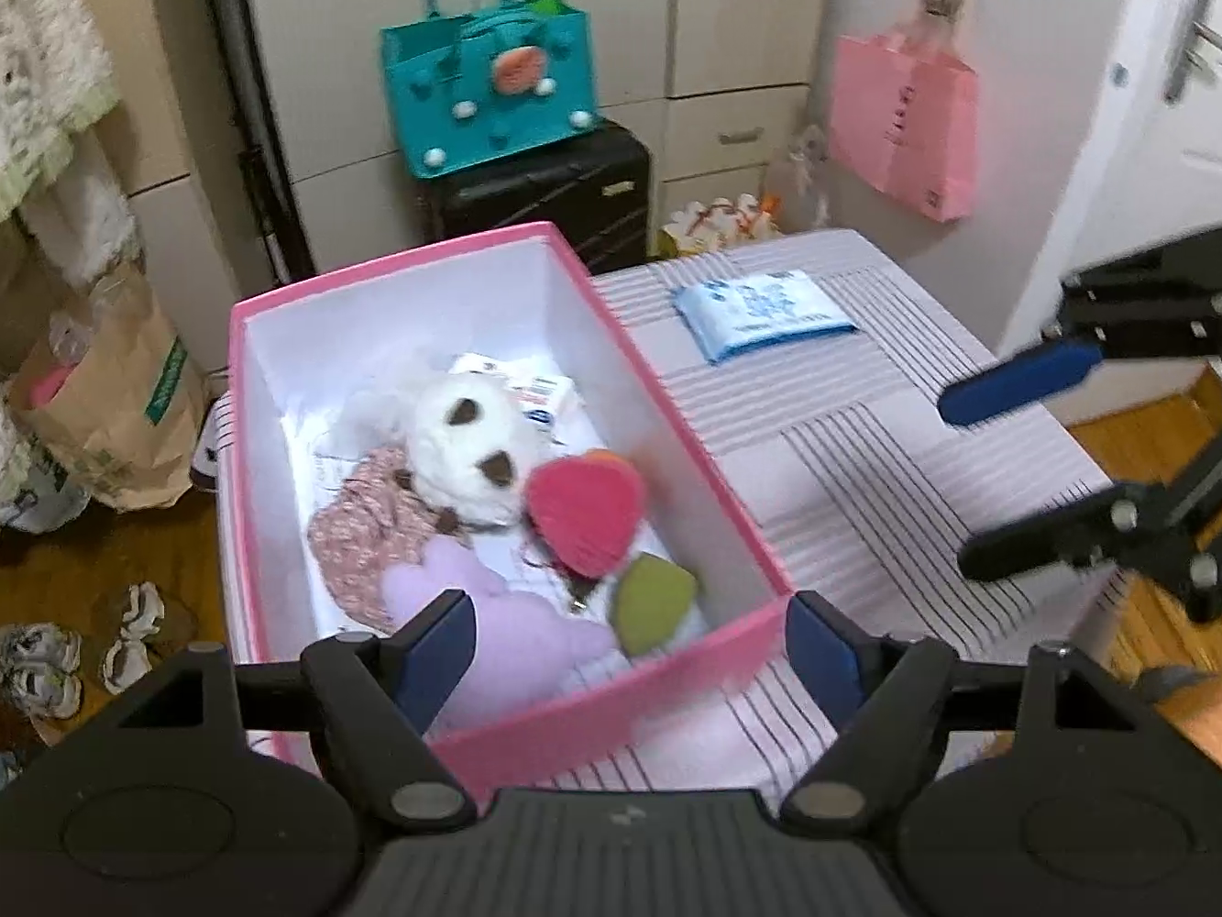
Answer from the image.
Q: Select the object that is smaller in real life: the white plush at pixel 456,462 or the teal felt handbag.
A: white plush
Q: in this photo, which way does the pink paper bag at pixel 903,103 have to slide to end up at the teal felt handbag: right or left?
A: left
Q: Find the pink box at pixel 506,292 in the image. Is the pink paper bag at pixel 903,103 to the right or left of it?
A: right
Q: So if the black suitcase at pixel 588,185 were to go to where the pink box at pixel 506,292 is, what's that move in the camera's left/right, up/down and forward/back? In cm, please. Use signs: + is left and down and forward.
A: 2.4, 29.1, -54.8
